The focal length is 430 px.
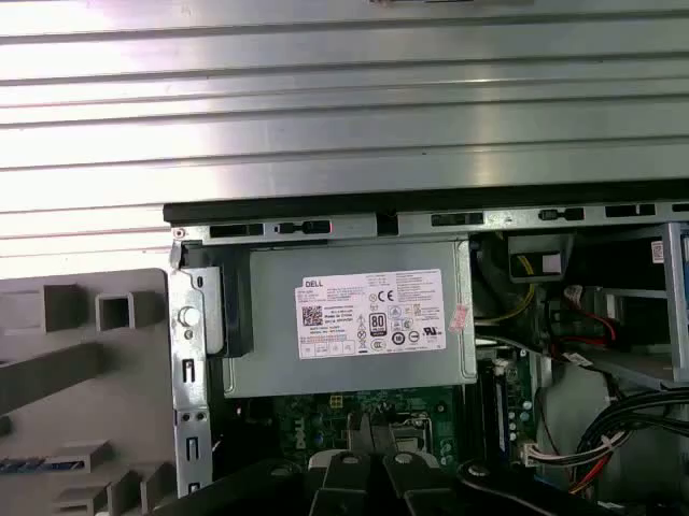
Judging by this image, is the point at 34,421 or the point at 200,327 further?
the point at 34,421

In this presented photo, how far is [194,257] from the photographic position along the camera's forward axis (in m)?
0.212

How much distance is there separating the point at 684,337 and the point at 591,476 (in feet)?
0.490

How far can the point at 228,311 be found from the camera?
0.697 ft

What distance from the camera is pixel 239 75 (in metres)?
0.385

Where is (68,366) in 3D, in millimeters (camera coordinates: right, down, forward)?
(-216, 80, 331)

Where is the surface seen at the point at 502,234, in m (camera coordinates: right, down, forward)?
(0.086, -0.016, 0.231)

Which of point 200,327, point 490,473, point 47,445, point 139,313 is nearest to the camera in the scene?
point 490,473

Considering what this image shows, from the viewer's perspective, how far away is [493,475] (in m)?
0.107

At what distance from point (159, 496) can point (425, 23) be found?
0.475 meters

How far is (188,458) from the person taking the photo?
0.206 metres

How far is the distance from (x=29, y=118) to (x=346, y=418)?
15.31 inches

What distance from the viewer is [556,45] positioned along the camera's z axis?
0.391m

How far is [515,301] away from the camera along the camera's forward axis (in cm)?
35.5

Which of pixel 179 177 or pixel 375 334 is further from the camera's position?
pixel 179 177

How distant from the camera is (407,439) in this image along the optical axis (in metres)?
0.360

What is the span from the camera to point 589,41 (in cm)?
39.2

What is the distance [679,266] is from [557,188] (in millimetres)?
82

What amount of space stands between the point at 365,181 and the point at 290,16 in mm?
166

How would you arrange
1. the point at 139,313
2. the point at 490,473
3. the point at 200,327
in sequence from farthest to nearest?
the point at 139,313
the point at 200,327
the point at 490,473

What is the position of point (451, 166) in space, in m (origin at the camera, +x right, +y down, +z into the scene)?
(0.099, -0.089, 0.388)

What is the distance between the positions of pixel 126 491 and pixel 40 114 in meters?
0.337

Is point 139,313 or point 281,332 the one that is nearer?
point 281,332
